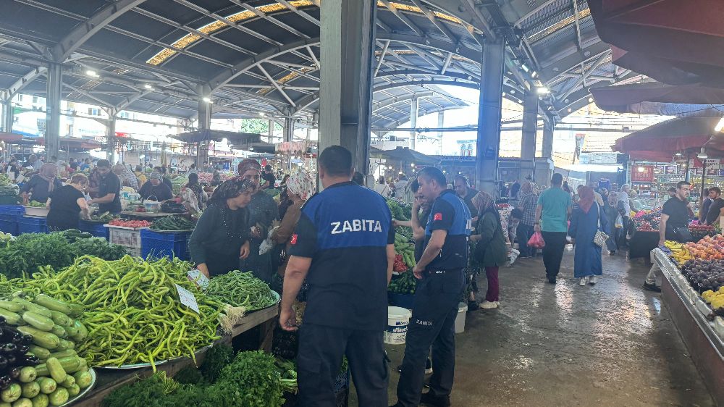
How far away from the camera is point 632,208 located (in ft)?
53.1

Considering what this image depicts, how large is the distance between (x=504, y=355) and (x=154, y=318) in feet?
12.4

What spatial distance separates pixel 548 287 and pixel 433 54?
42.0 ft

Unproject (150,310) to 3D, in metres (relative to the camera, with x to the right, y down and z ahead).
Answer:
(-1.19, 0.60, 2.65)

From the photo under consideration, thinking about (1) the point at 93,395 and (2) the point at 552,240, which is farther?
(2) the point at 552,240

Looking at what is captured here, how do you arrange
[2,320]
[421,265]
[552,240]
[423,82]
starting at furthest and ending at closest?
1. [423,82]
2. [552,240]
3. [421,265]
4. [2,320]

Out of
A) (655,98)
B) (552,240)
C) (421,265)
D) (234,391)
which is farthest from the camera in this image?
(552,240)

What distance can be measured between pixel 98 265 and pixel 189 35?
16.1 m

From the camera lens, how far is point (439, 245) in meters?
3.74

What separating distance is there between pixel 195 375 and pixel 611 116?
37.0 m

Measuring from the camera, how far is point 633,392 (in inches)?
167

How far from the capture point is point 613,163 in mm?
34000

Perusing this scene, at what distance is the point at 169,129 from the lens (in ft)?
147

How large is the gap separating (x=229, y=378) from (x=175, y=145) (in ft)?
77.5

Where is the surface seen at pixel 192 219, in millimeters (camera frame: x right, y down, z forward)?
(-2585, 248, 7133)

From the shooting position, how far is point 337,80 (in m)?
4.17

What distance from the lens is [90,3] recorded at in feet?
45.9

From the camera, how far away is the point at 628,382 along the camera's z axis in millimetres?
4445

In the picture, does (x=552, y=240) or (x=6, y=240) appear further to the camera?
(x=552, y=240)

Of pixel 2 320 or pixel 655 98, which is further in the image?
pixel 655 98

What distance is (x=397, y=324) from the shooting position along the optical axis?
4922 millimetres

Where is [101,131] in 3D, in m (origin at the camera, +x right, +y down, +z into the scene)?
(-25.17, -6.97, 45.31)

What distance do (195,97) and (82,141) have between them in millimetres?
8978
